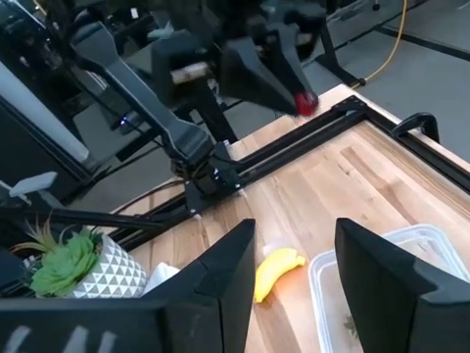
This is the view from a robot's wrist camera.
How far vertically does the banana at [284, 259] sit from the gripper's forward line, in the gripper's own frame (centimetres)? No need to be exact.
23 centimeters down

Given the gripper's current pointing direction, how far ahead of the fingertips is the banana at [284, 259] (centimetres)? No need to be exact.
31 centimeters

